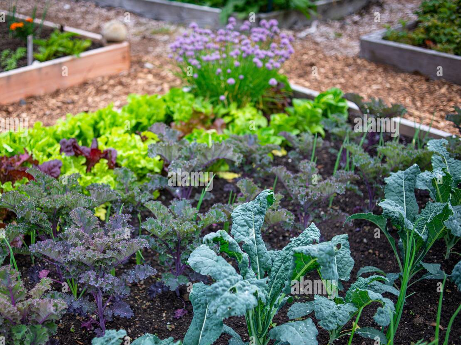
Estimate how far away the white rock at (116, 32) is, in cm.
519.5
